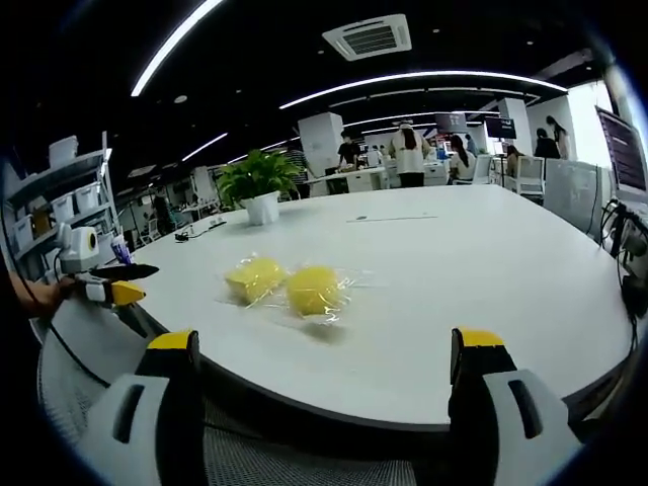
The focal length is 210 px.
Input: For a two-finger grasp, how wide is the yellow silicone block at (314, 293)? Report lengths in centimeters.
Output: Approximately 7.2 cm.
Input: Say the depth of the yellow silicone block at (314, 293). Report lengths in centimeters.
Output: Looks like 27.9 cm.
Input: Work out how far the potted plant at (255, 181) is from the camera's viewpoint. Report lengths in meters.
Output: The camera is 0.819 m from the potted plant at (255, 181).
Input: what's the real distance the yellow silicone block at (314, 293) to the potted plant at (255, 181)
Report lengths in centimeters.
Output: approx 67.7 cm
